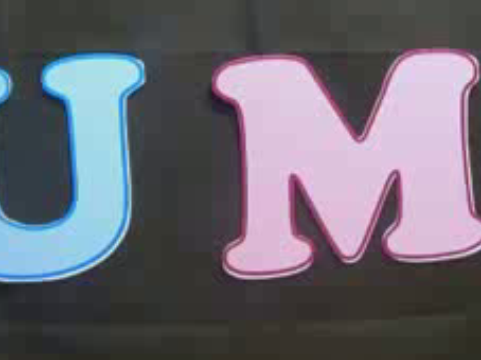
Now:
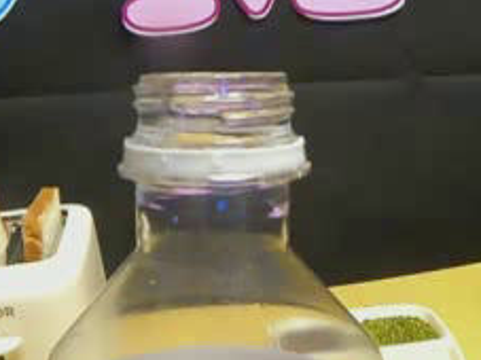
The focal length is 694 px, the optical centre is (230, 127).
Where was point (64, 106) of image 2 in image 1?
[164, 338]
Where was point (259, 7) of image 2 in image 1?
[352, 252]
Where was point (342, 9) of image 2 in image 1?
[430, 251]
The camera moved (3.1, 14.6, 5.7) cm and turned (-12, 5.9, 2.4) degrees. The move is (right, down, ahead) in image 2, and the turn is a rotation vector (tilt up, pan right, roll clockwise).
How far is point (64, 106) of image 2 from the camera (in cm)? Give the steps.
Same point in image 1: (164, 338)
Lens distortion: too large to triangulate
Estimated depth ≈ 73.2 cm
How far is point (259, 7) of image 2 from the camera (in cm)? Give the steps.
Same point in image 1: (352, 252)
Lens distortion: too large to triangulate
Estimated depth ≈ 77.0 cm
